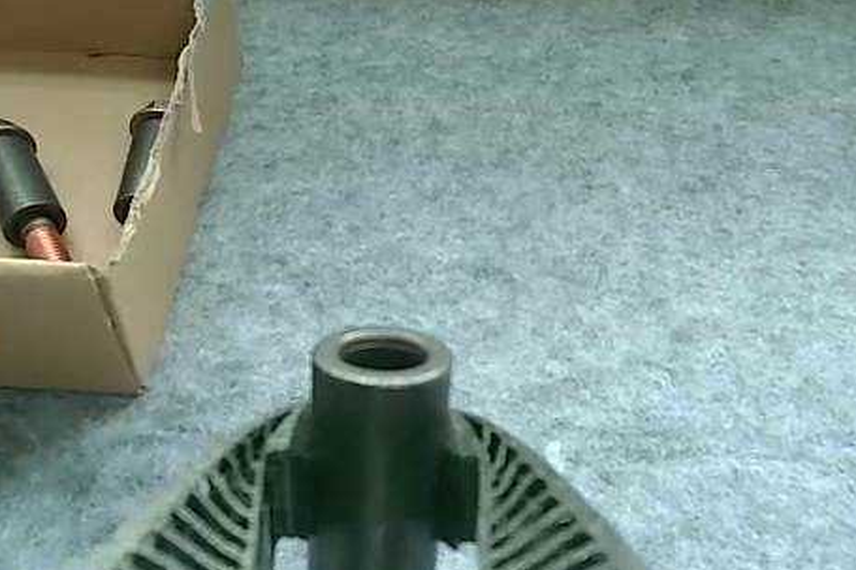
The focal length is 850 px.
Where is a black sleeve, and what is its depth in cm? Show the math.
Pixel: (377, 537)
Edge pixels: (269, 471), (475, 471)
Size in the image = 475 - 269 = 206 px
Real size ≈ 2.6 cm
Depth = focal length · real size / size in the image = 850 · 2.6 / 206 = 10.7 cm
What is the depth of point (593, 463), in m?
0.218
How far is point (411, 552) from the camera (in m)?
0.110
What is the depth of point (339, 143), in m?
0.294
